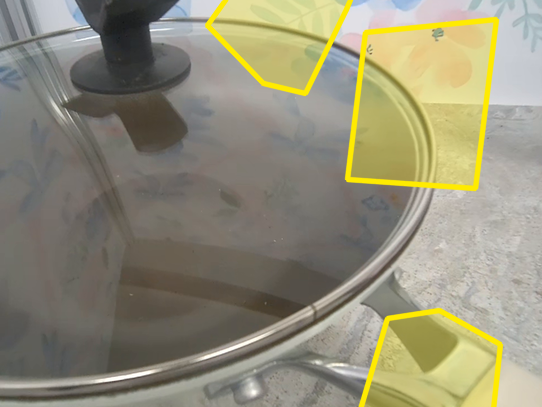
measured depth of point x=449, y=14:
416 millimetres.
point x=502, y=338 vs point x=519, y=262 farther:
Point x=519, y=262.
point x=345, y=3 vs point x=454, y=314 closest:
Point x=454, y=314.
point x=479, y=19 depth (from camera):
419 millimetres.
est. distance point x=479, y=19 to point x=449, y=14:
31 millimetres.
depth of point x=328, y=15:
414 millimetres.
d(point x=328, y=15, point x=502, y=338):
327 millimetres.
